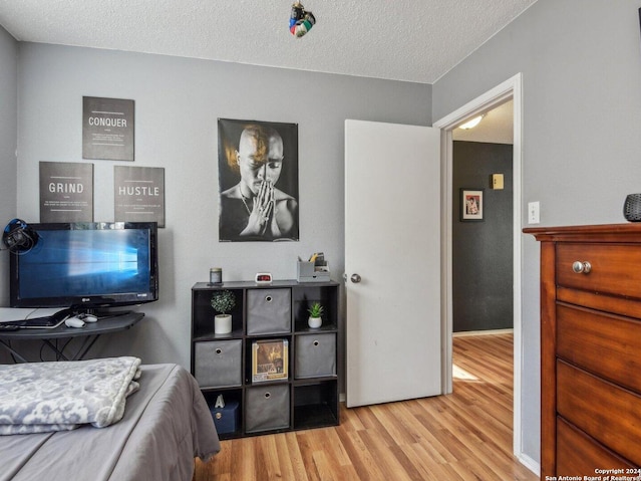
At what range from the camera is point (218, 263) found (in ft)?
7.83

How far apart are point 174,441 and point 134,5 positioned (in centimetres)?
218

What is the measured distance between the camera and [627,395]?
81cm

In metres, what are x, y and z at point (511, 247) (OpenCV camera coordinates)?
(2.55, 0.09, 4.36)

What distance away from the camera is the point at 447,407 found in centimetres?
245

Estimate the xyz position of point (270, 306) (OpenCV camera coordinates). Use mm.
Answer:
(-336, 443, 2178)

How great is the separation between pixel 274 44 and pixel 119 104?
1.14 m

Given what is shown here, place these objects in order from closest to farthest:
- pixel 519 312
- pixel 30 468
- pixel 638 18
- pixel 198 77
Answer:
pixel 30 468 < pixel 638 18 < pixel 519 312 < pixel 198 77

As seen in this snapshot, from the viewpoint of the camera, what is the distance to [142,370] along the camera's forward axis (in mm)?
1481

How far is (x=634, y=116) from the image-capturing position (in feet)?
4.37

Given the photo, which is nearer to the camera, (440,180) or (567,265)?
(567,265)

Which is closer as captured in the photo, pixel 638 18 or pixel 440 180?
pixel 638 18

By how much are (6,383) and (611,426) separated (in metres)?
1.91

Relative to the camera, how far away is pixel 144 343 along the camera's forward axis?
2299mm

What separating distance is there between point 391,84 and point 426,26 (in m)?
0.70

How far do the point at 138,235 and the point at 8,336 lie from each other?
825 millimetres

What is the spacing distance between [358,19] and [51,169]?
86.4 inches

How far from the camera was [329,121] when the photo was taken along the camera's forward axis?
2.58 meters

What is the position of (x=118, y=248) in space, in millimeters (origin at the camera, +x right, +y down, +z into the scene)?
(-1299, 52, 2097)

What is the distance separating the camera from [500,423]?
7.27 feet

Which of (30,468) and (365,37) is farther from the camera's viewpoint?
(365,37)

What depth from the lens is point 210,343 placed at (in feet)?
6.84

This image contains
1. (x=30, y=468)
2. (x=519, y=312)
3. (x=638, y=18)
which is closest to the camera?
(x=30, y=468)
